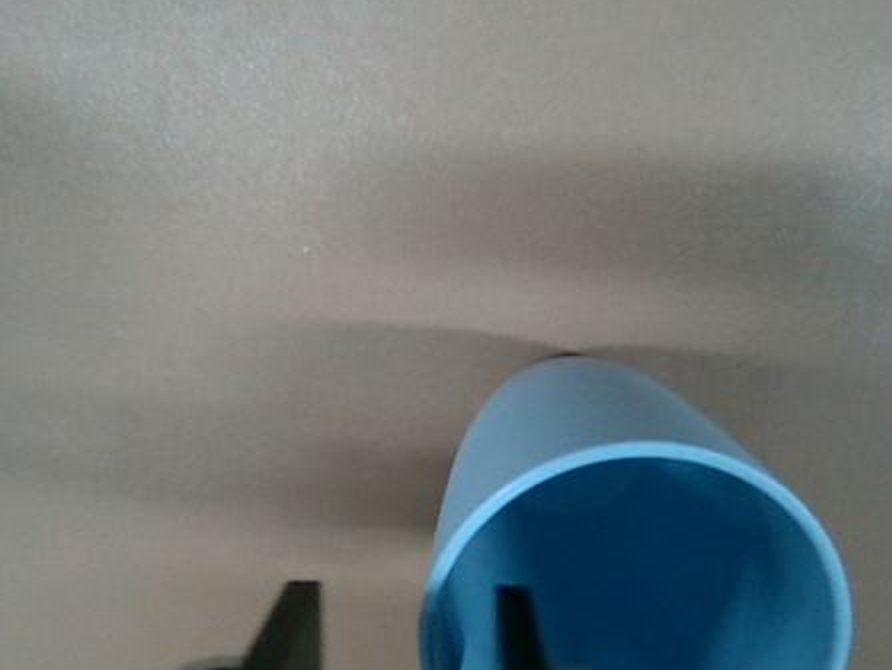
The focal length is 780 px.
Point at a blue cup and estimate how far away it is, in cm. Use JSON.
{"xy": [681, 575], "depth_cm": 20.0}
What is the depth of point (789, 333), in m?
0.231
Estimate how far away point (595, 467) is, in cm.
24.2
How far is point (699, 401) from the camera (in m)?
0.237
